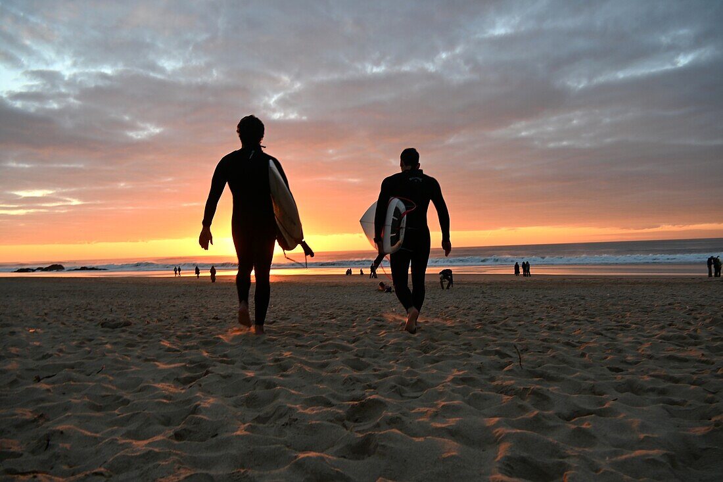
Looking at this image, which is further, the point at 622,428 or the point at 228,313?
the point at 228,313

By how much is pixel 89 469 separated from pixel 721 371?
3.75 meters

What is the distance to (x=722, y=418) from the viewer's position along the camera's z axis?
86.1 inches

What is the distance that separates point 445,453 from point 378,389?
942mm

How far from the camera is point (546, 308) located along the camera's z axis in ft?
23.5

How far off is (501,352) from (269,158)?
2.91 meters

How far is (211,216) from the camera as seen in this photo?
4539 mm

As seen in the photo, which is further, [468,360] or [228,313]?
[228,313]

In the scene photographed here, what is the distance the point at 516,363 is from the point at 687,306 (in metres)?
5.21

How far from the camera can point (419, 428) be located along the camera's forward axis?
7.03 feet

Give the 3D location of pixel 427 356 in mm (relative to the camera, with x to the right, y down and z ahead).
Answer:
(541, 947, 3615)

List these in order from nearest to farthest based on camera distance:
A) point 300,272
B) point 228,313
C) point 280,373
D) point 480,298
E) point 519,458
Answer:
point 519,458 < point 280,373 < point 228,313 < point 480,298 < point 300,272

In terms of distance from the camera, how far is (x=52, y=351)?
396 centimetres

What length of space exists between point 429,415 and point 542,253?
7333 centimetres

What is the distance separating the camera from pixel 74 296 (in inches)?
510

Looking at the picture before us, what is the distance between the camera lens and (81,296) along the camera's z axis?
12977 millimetres

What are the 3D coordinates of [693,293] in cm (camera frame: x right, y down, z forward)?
(763, 121, 1016)

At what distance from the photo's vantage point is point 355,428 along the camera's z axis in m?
2.18

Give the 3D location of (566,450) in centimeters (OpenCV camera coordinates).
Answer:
(88, 90, 190)

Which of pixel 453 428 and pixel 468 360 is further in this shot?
pixel 468 360

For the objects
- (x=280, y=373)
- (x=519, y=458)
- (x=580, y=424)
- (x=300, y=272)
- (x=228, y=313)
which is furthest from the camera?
(x=300, y=272)

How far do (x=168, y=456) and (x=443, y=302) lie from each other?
25.4 feet

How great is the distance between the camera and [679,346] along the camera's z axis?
393cm
